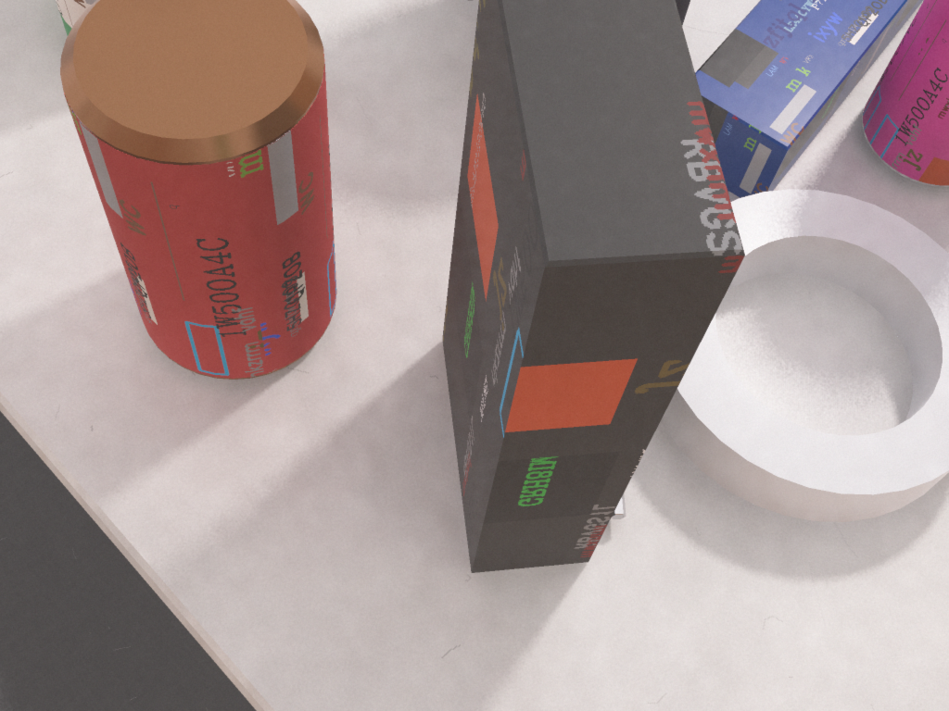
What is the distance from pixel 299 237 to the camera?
0.33 metres

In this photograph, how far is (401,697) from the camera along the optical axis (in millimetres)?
338

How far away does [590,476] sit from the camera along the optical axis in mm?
297

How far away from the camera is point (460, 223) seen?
323mm

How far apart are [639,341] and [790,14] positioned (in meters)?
0.25

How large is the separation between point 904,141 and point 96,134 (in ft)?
0.96

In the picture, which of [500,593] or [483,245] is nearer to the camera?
[483,245]

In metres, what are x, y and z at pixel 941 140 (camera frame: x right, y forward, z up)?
(0.169, 0.419, 0.078)

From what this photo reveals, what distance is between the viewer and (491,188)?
0.26 metres

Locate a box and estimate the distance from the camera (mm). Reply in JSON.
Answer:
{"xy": [575, 266], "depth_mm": 206}

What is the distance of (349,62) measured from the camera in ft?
1.49

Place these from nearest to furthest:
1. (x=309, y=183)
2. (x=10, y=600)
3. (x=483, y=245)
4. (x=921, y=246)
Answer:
1. (x=483, y=245)
2. (x=309, y=183)
3. (x=921, y=246)
4. (x=10, y=600)

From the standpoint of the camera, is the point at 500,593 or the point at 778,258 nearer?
the point at 500,593

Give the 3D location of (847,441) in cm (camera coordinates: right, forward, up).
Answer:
(11.7, 36.3, -2.7)

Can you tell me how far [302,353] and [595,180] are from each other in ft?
0.62

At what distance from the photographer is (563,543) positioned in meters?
0.34

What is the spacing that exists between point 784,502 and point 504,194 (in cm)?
17.5

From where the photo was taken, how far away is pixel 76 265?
399 millimetres
